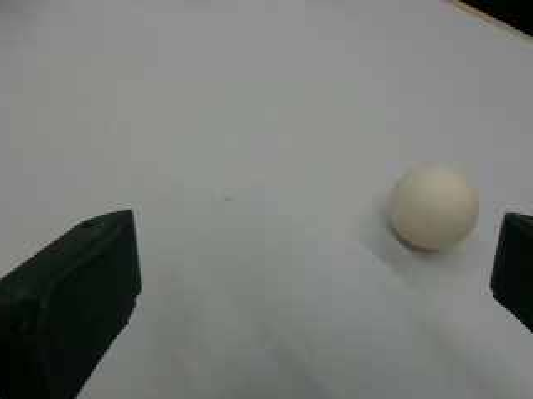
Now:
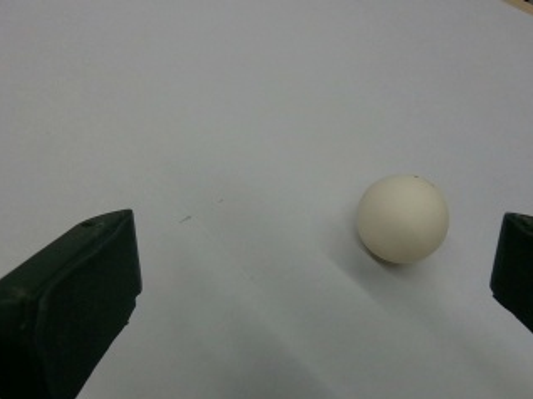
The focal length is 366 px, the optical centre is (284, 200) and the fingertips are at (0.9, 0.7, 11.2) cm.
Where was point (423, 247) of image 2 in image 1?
[454, 233]
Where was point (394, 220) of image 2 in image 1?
[427, 204]
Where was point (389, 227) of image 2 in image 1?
[422, 211]
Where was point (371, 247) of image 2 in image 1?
[403, 233]
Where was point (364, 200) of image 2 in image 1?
[397, 188]
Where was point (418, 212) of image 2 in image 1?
[449, 199]
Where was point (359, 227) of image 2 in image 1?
[391, 215]
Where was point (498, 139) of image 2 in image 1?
[516, 147]
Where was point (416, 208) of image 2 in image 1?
[448, 196]
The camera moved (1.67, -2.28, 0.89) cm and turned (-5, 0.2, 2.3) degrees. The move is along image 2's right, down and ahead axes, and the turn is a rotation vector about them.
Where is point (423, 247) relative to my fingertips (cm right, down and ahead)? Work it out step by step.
Same point in image 1: (454, 233)
Lens distortion: small
Corrected for the turn = (454, 233) rotated by (5, -0.2, -2.3) degrees = (452, 194)
Parallax in y = 194 - 247 = -53 px
Pixels from centre = 194 - 200 = -6 px
Depth = (focal length · move down - pixels from centre · move ahead) / parallax = (366 · (-2.28) - (-6) · 0.89) / (-53) = (-834.48 - (-5.34)) / (-53) = -829.14 / (-53) = 15.6 cm
Right of the camera = (x - centre x) · depth / focal length = (423 - 284) · 15.6 / 366 = 5.9 cm
Down from the camera = (y - centre y) · depth / focal length = (247 - 200) · 15.6 / 366 = 2.0 cm
Offset = (right, down, depth) - fingertips = (5.9, 2.0, 15.6) - (0.9, 0.7, 11.2) = (5.0, 1.3, 4.4) cm
Would the fingertips close on that exact spot? no
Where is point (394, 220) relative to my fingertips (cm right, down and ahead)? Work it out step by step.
Same point in image 1: (427, 204)
Lens distortion: small
Corrected for the turn = (427, 204) rotated by (5, -0.2, -2.3) degrees = (425, 166)
Parallax in y = 166 - 220 = -54 px
Pixels from centre = 166 - 200 = -34 px
Depth = (focal length · move down - pixels from centre · move ahead) / parallax = (366 · (-2.28) - (-34) · 0.89) / (-54) = (-834.48 - (-30.26)) / (-54) = -804.22 / (-54) = 14.9 cm
Right of the camera = (x - centre x) · depth / focal length = (394 - 284) · 14.9 / 366 = 4.5 cm
Down from the camera = (y - centre y) · depth / focal length = (220 - 200) · 14.9 / 366 = 0.8 cm
Offset = (right, down, depth) - fingertips = (4.5, 0.8, 14.9) - (0.9, 0.7, 11.2) = (3.6, 0.1, 3.7) cm
Would the fingertips close on that exact spot? no
